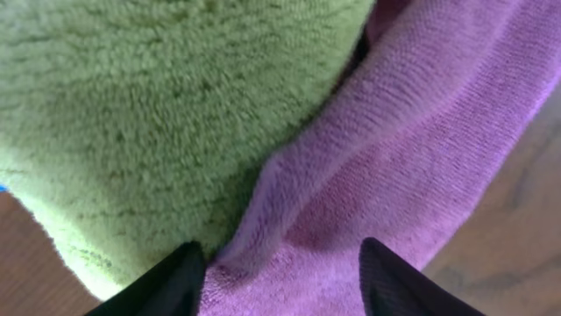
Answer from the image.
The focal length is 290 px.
Question: Now determine: pixel (157,279) or pixel (559,100), which is farther from the camera? Answer in a sentence.
Answer: Pixel (559,100) is the farther one.

Question: Say how far pixel (157,279) is from pixel (451,127). Report lengths in mm. Answer in a sentence.
Answer: They're about 119 mm apart.

Question: Roughly how far is pixel (376,168) from pixel (486,144) in the actual scene? Report lengths in mm. Tell me briefly.
Answer: About 51 mm.

Question: Is distance camera to pixel (526,195) smaller than 87 mm?
Answer: No.

Question: Need depth of pixel (376,168) from the camera. Report lengths in mm. Answer in a sentence.
Answer: The depth is 111 mm.

Question: What's the distance from my viewpoint to pixel (451,127)? Report lengths in mm. Answer in a sentence.
Answer: Pixel (451,127) sits about 117 mm away.

Question: Camera distance of pixel (486,144)? Report lengths in mm. Tell me briefly.
Answer: 120 mm or so.

Question: please estimate depth for pixel (400,226)
Report lengths in mm. Answer in a sentence.
Answer: It's roughly 119 mm from the lens.

